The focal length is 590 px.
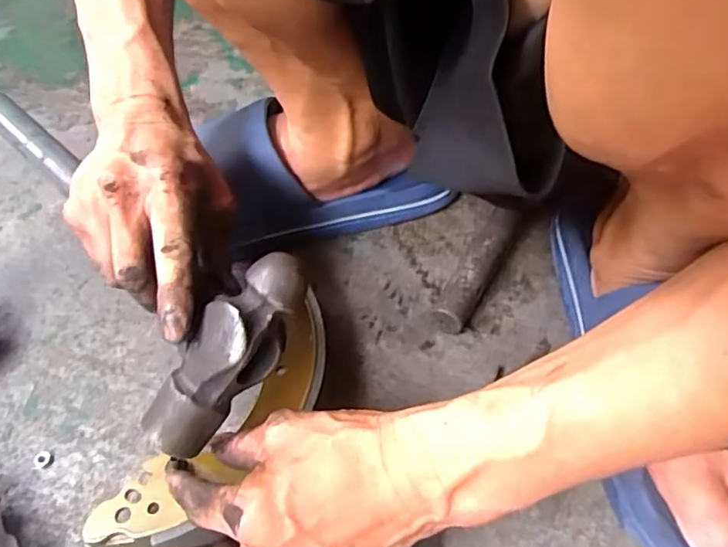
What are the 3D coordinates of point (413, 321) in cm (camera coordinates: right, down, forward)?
(3.4, 3.6, 42.3)

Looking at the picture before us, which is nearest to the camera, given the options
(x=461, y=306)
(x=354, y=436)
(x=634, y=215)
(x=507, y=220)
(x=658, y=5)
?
(x=658, y=5)

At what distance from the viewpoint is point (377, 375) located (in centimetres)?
39.7

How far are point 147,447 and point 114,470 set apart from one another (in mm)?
23

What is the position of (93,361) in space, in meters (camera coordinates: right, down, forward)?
(-0.195, 0.064, 0.405)

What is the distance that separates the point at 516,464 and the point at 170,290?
0.598 ft

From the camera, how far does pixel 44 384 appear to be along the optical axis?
1.290 ft

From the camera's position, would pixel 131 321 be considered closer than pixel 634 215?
No

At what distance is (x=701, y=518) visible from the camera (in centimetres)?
30.4

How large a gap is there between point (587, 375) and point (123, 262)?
0.772ft

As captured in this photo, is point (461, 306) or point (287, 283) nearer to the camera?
point (287, 283)

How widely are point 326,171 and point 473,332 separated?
156mm

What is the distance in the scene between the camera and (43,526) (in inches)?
12.96

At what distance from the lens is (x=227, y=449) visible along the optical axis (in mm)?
317

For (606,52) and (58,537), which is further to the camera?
(58,537)

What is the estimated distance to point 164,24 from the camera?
0.377m

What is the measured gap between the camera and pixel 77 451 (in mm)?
359

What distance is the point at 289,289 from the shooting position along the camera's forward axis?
29.5 centimetres

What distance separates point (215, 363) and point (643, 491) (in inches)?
9.18

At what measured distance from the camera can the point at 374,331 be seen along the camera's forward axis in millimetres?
420

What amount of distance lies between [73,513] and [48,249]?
0.236 metres

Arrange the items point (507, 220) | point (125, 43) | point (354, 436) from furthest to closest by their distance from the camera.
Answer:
1. point (507, 220)
2. point (125, 43)
3. point (354, 436)

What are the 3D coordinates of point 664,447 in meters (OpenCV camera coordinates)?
(0.118, 0.070, 0.241)
